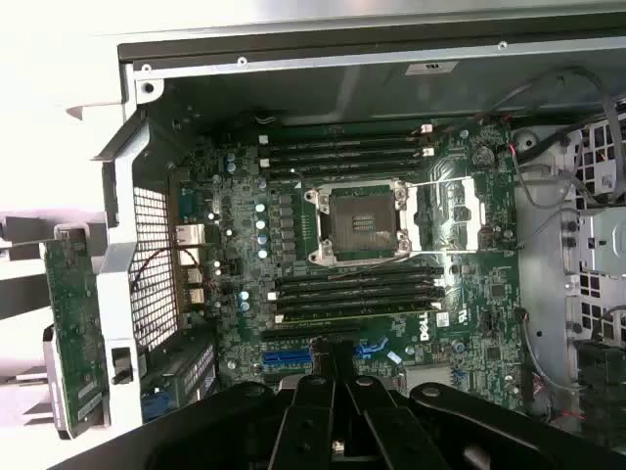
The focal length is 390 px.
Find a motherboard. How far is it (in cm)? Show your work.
Pixel: (366, 234)
Edges: (182, 276), (516, 262)
Size in the image = sqrt((516 - 182)^2 + (276 - 262)^2) = 334 px
True size ≈ 30.3 cm
Distance from the camera = focal length * true size / size in the image = 390 * 30.3 / 334 = 35.4 cm
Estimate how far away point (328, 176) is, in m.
0.349
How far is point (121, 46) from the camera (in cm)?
19.7
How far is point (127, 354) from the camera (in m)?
0.203
